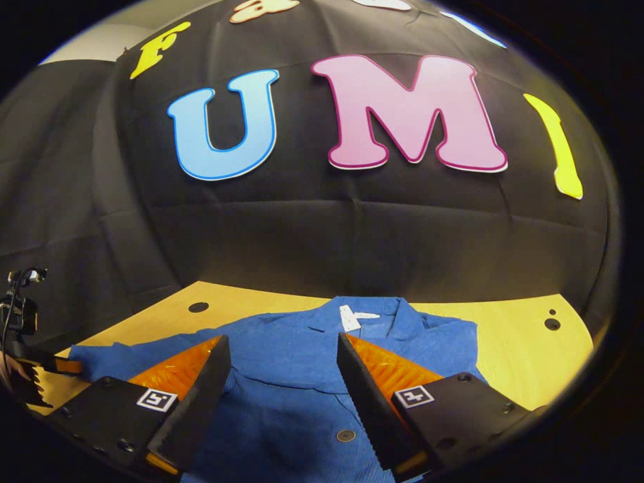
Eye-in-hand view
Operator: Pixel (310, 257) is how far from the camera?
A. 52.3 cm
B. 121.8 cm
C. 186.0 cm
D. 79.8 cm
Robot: A
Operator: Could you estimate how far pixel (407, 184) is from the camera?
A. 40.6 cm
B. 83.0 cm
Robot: A
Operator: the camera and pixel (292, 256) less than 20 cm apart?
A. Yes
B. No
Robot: B
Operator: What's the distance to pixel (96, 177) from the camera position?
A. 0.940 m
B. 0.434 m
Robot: B
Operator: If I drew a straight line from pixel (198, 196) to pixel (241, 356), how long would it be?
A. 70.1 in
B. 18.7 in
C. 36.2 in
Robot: B
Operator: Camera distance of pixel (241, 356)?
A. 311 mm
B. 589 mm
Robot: A
